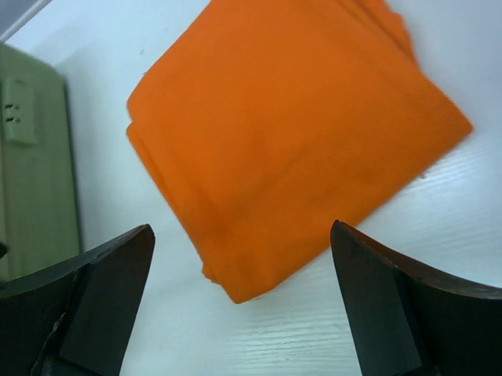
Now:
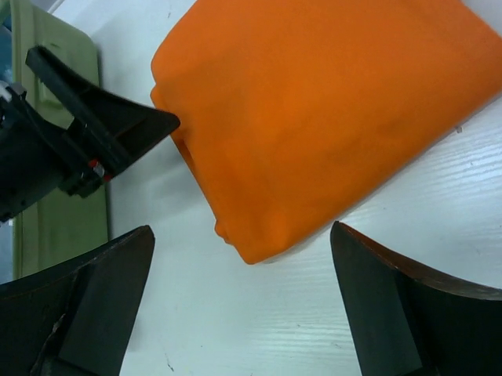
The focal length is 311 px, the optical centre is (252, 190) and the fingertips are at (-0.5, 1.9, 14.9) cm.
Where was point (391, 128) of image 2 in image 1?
[366, 176]
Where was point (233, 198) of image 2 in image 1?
[219, 241]
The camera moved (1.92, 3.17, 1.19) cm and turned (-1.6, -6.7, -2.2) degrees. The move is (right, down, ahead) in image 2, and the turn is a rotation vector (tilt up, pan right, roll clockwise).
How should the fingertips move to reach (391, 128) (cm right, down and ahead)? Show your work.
In image 1: (366, 176)
Lens distortion: small
With the camera's turn undone = (366, 176) rotated by (1.6, 6.7, 2.2) degrees = (410, 172)
Parallax in y = 172 − 128 = 44 px
Pixels from centre = 172 − 190 = -18 px
Depth = (focal length × move down − pixels from centre × move ahead) ÷ parallax = (311 × 3.17 − (-18) × 1.19) ÷ 44 = (985.87 − (-21.42)) ÷ 44 = 1007.29 ÷ 44 = 22.9 cm
Right of the camera = (x − centre x) × depth ÷ focal length = (391 − 252) × 22.9 ÷ 311 = 10.2 cm
Down from the camera = (y − centre y) × depth ÷ focal length = (128 − 190) × 22.9 ÷ 311 = -4.6 cm
Offset = (right, down, depth) − fingertips = (10.2, -4.6, 22.9) − (-0.5, 1.9, 14.9) = (10.7, -6.5, 8.0) cm
Between the fingers? no
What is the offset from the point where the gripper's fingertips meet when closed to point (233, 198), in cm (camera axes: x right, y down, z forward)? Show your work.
In image 1: (219, 241)
Lens distortion: small
With the camera's turn undone = (219, 241) rotated by (1.6, 6.7, 2.2) degrees = (254, 231)
Parallax in y = 231 − 198 = 33 px
Pixels from centre = 231 − 190 = 41 px
Depth = (focal length × move down − pixels from centre × move ahead) ÷ parallax = (311 × 3.17 − 41 × 1.19) ÷ 33 = (985.87 − 48.79) ÷ 33 = 937.08 ÷ 33 = 28.4 cm
Right of the camera = (x − centre x) × depth ÷ focal length = (233 − 252) × 28.4 ÷ 311 = -1.7 cm
Down from the camera = (y − centre y) × depth ÷ focal length = (198 − 190) × 28.4 ÷ 311 = 0.7 cm
Offset = (right, down, depth) − fingertips = (-1.7, 0.7, 28.4) − (-0.5, 1.9, 14.9) = (-1.2, -1.2, 13.5) cm
Between the fingers? no
